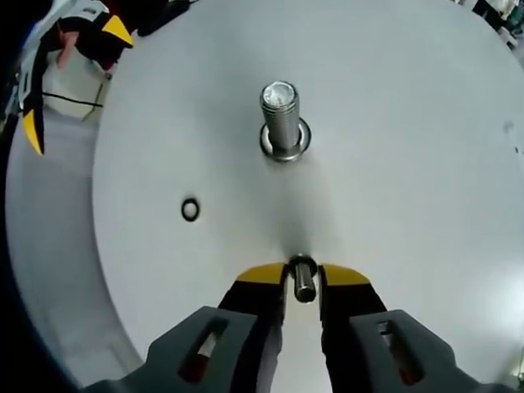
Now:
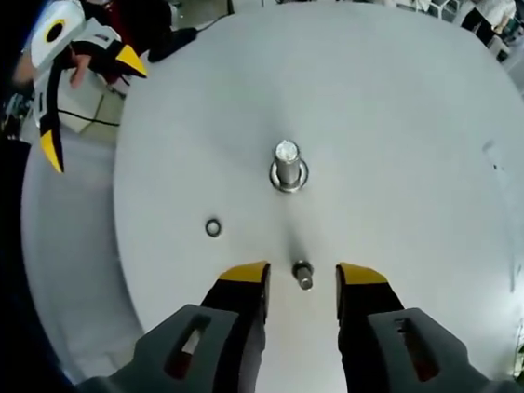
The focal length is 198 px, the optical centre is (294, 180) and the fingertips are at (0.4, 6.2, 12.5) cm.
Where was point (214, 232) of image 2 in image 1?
[191, 215]
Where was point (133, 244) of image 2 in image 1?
[110, 232]
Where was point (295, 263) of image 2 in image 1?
[293, 255]
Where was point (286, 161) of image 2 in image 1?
[278, 108]
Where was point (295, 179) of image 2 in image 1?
[293, 144]
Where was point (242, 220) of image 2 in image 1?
[226, 200]
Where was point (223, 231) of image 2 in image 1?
[202, 214]
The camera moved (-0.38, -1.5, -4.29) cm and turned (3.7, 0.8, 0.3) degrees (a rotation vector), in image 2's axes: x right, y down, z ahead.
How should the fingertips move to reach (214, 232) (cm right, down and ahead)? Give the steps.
Match in image 1: (191, 215)
Lens distortion: large, but it has little effect on this depth
Without the rotation = (191, 215) rotated by (-3.7, -0.8, -0.3) degrees = (186, 229)
Disparity in x = 186 − 214 = -28 px
Pixels from centre = 186 − 294 = -108 px
Depth = (focal length × move right − pixels from centre × move ahead) ÷ disparity = (198 × (-0.38) − (-108) × (-4.29)) ÷ (-28) = (-75.24 − 463.32) ÷ (-28) = -538.56 ÷ (-28) = 19.2 cm
Right of the camera ≈ -8.4 cm
Down from the camera ≈ 5.5 cm
From the fingertips = (right, down, depth) − fingertips = (-8.4, 5.5, 19.2) − (0.4, 6.2, 12.5) = (-8.8, -0.7, 6.7) cm
Would the fingertips close on that exact spot? no
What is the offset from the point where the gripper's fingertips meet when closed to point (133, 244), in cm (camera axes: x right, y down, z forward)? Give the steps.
Match in image 1: (110, 232)
Lens distortion: too large to triangulate
Depth by eye ≈ 17.6 cm
Right of the camera ≈ -20.0 cm
Down from the camera ≈ 8.0 cm
From the fingertips = (right, down, depth) − fingertips = (-20.0, 8.0, 17.6) − (0.4, 6.2, 12.5) = (-20.4, 1.8, 5.1) cm
Would the fingertips close on that exact spot? no
